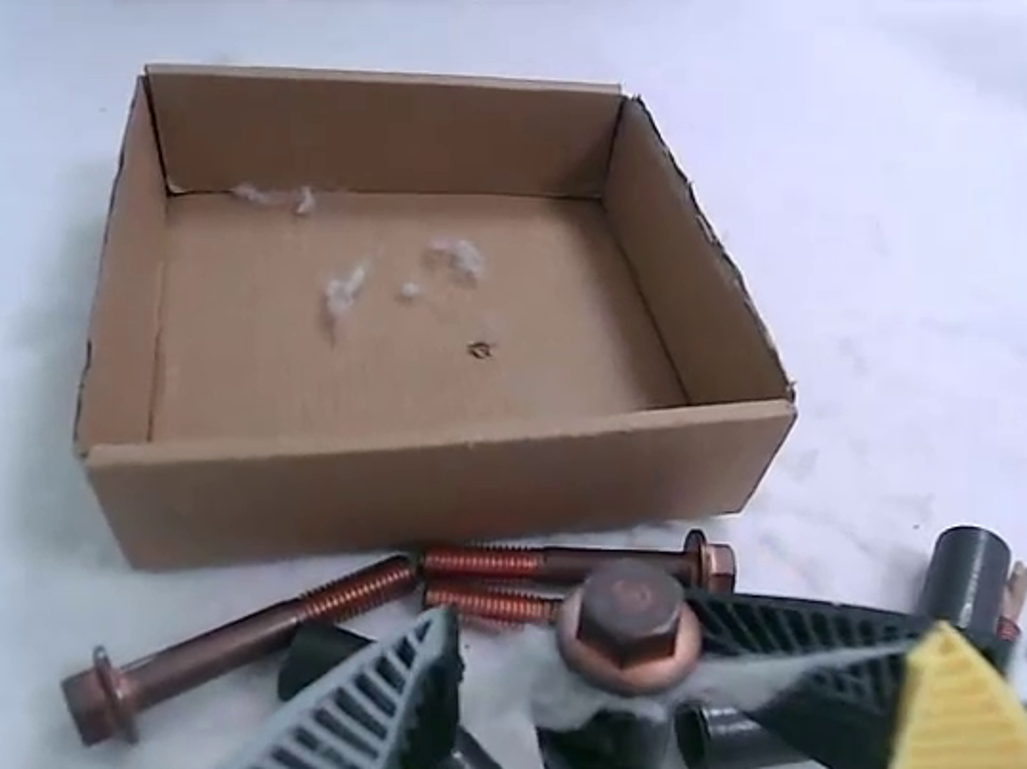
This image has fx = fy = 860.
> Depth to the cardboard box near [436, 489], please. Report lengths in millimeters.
approximately 198 mm
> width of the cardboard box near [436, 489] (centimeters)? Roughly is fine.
approximately 16 cm
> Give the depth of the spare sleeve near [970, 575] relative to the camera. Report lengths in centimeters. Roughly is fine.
approximately 21 cm
